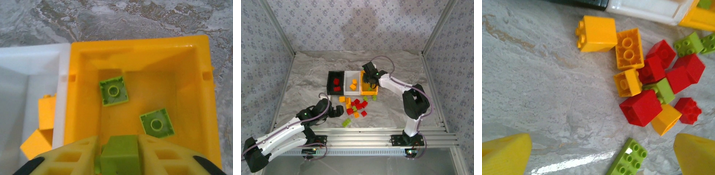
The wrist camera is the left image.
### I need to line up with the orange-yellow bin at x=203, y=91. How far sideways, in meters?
right 0.066 m

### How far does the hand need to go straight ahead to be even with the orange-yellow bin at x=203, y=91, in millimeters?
28 mm

